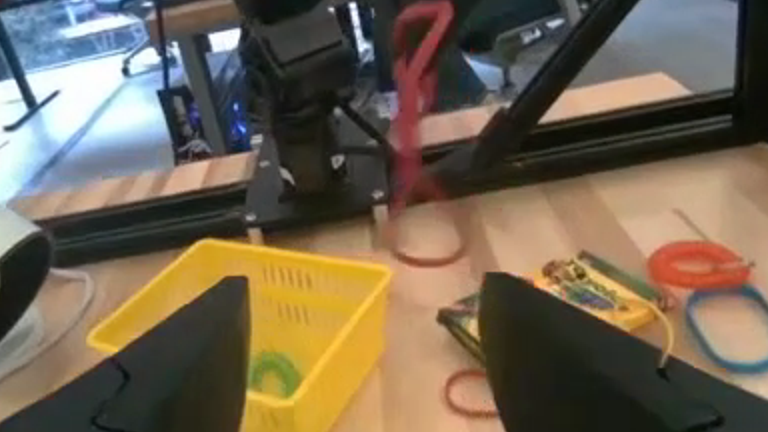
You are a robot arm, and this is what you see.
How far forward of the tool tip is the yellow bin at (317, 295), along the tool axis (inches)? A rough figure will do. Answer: 10 inches
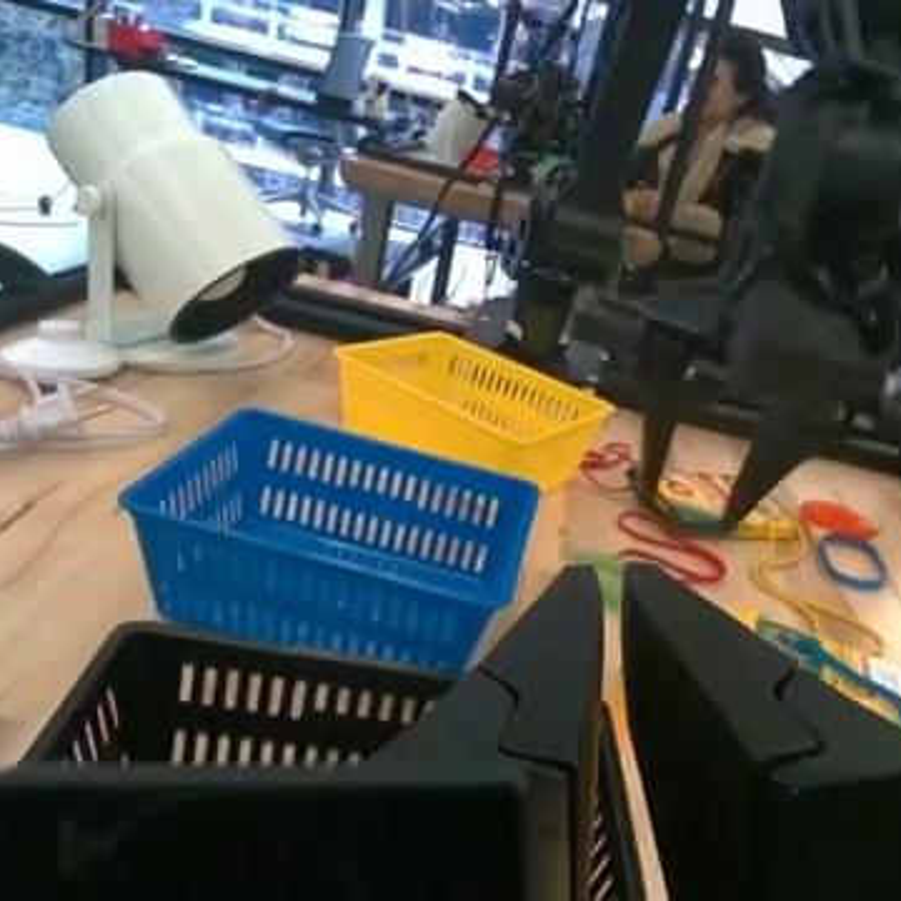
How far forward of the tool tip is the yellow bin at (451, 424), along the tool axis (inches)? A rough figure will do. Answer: 14 inches
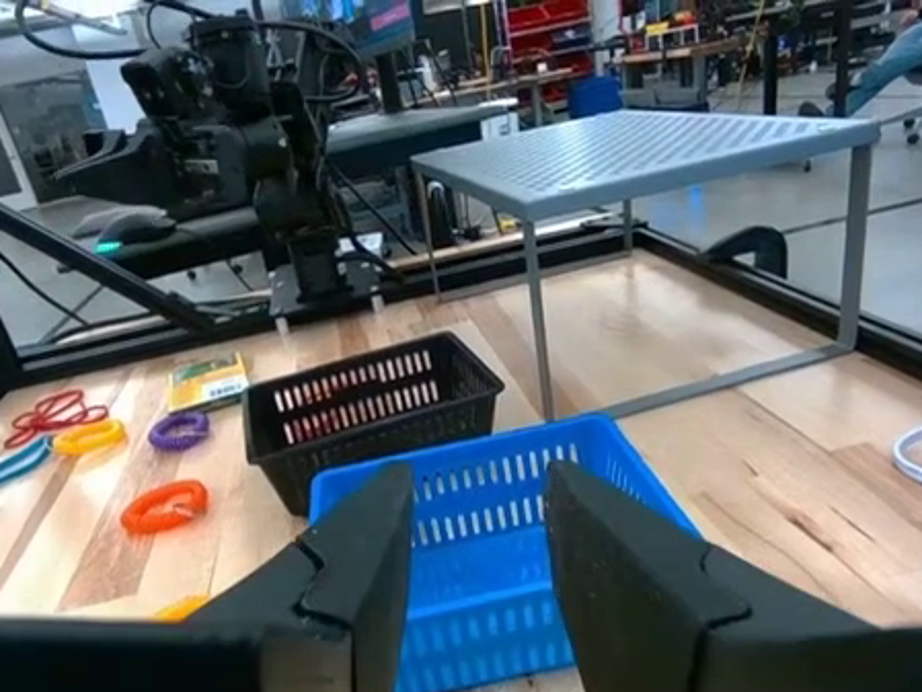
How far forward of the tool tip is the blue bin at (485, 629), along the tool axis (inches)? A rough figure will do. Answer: 4 inches
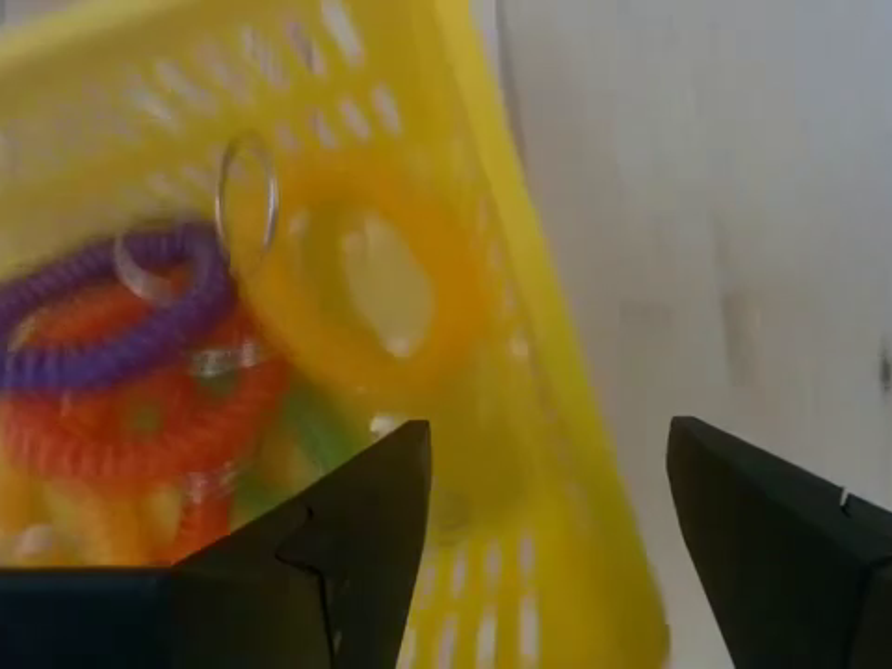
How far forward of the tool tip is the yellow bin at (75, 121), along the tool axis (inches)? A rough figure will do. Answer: 2 inches
